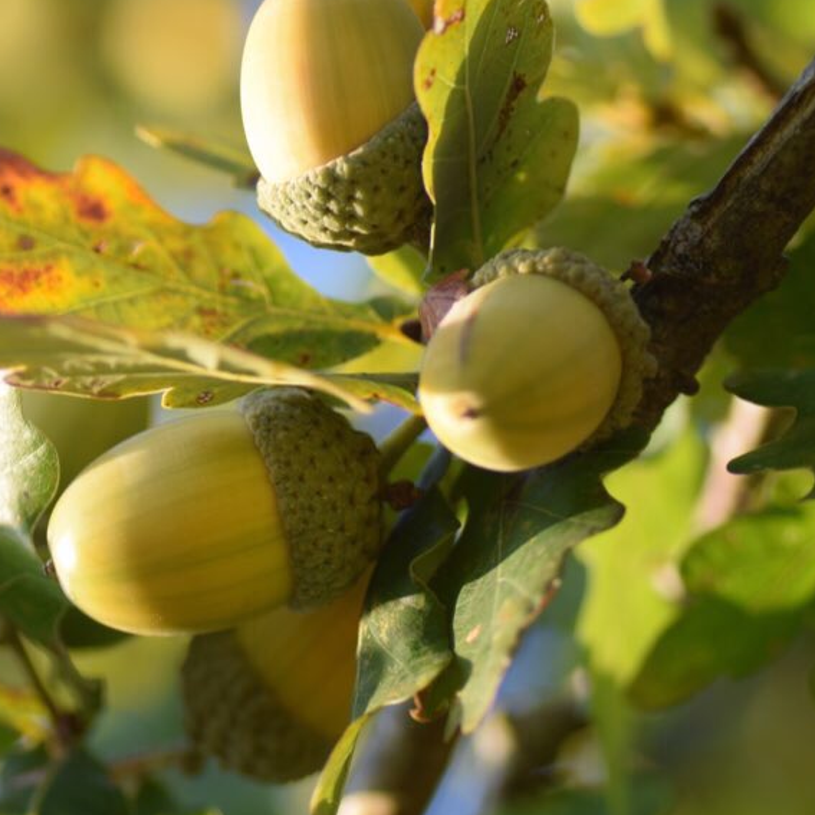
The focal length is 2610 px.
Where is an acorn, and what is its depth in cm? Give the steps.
Location: (220, 518)
Edges: (55, 565), (378, 472)
Span in the image = sqrt((378 - 55)^2 + (565 - 472)^2) = 336 px
Real span ≈ 2.7 cm
Depth = focal length * real span / span in the image = 2610 * 2.7 / 336 = 21.0 cm
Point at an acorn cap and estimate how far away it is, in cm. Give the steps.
Location: (316, 490)
Edges: (288, 387), (344, 591)
Span in the image = sqrt((344 - 288)^2 + (591 - 387)^2) = 212 px
Real span ≈ 1.7 cm
Depth = focal length * real span / span in the image = 2610 * 1.7 / 212 = 20.9 cm
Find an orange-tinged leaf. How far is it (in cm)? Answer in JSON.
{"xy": [117, 258], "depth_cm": 22.5}
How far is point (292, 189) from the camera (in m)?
0.219
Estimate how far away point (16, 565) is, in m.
0.236
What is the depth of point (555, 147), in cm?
22.1
